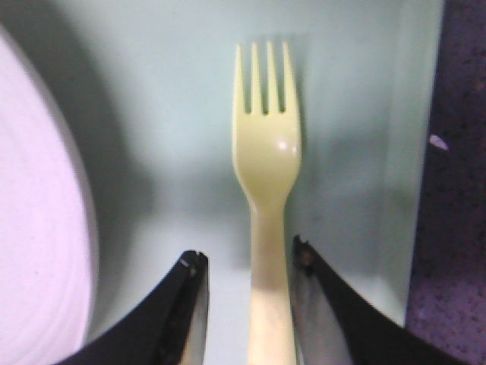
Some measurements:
Q: Could you tell me the side and height adjustment to line the gripper up with the fork at column 267, row 152, in cm? Round it. Number only. Positive means right and down.
A: [1, -3]
Q: How far forward of the tool tip is the fork at column 267, row 152, along the tool axis, in cm? Round it. Number only.
A: 3
